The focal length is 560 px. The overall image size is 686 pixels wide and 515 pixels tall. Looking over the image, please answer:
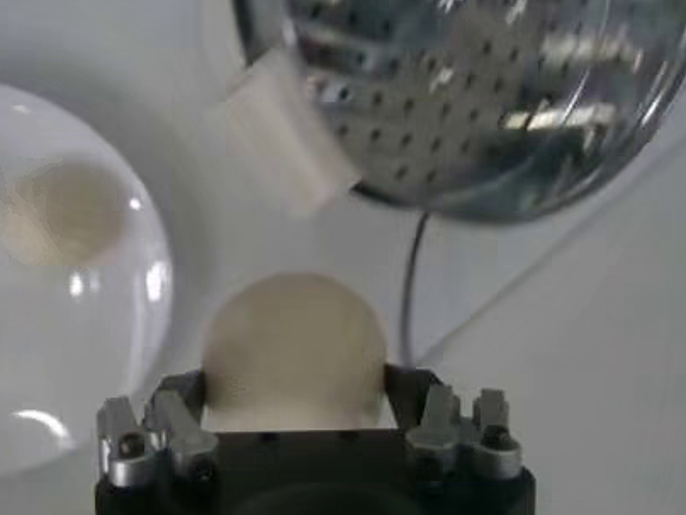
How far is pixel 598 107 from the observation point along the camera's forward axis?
0.402 meters

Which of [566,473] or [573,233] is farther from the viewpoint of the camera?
[566,473]

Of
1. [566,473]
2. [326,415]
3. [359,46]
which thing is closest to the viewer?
[326,415]

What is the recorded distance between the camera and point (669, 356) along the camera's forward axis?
0.803 m

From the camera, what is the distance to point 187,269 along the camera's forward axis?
0.495 m

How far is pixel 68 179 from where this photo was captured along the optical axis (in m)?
0.423

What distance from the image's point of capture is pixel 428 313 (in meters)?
0.624

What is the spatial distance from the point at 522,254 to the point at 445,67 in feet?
1.072

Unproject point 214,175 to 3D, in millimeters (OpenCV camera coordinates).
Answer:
(-114, -72, 487)

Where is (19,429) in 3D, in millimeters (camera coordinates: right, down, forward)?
(-277, 147, 450)

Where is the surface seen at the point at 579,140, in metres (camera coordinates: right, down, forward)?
(0.157, -0.078, 0.393)

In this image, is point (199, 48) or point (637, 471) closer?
point (199, 48)

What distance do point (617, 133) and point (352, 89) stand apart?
0.176 metres

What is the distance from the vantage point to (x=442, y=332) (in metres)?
0.638

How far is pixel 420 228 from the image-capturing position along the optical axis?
59.4cm

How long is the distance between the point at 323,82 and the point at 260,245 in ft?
0.666

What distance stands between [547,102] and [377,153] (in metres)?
0.138

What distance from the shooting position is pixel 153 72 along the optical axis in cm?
44.5

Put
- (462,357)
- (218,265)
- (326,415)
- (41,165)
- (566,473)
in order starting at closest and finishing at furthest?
(326,415) → (41,165) → (218,265) → (462,357) → (566,473)

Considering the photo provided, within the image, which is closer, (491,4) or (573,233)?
(491,4)

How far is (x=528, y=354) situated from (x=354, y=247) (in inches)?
10.82

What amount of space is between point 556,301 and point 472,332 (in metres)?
0.118

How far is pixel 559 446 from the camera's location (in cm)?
75.5
